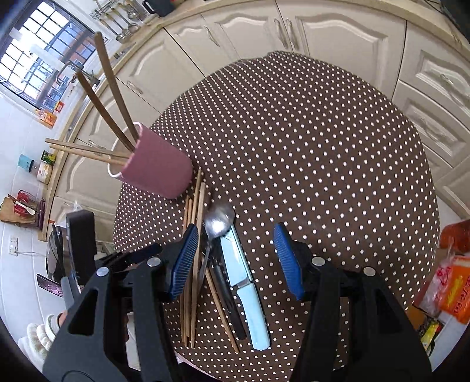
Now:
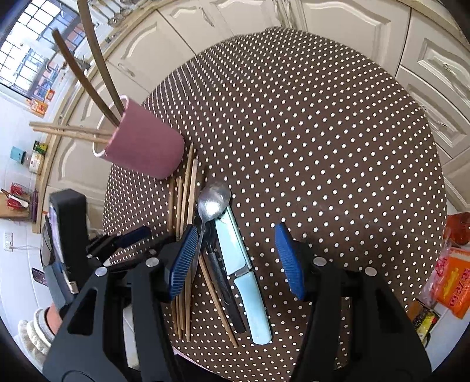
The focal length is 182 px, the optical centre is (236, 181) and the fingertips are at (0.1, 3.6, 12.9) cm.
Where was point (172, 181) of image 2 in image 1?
[181, 201]
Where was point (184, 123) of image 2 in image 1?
[192, 147]
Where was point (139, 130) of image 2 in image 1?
[152, 155]
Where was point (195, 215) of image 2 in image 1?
[202, 232]
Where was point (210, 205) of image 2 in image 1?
[216, 223]
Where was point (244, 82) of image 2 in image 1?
[247, 109]
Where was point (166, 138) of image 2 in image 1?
[176, 162]
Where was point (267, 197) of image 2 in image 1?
[267, 217]
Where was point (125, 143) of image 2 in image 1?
[139, 166]
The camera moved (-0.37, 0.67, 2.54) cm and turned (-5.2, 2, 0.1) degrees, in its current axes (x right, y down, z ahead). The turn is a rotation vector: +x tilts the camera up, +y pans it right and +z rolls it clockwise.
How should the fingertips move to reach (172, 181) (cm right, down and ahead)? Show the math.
Same point in image 1: (181, 201)
Lens distortion: small
Without the rotation = (181, 201) rotated by (5.2, -2, -0.1) degrees = (174, 185)
Shift in y = 185 − 181 = 4 px, too small to triangulate
Estimated depth ≈ 25.2 cm
Right of the camera ≈ -9.4 cm
Down from the camera ≈ 0.1 cm
From the fingertips = (right, down, depth) − fingertips = (-9.4, 0.1, 25.2) − (0.1, 3.6, 12.9) = (-9.5, -3.5, 12.3) cm
Between the fingers? no
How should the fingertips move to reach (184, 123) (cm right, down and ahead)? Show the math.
Same point in image 1: (192, 147)
Lens distortion: small
Without the rotation = (192, 147) rotated by (5.2, -2, -0.1) degrees = (184, 129)
Shift in y = 129 − 123 = 6 px, too small to triangulate
Estimated depth ≈ 27.6 cm
Right of the camera ≈ -8.5 cm
Down from the camera ≈ -9.4 cm
From the fingertips = (right, down, depth) − fingertips = (-8.5, -9.4, 27.6) − (0.1, 3.6, 12.9) = (-8.6, -13.0, 14.7) cm
Between the fingers? no
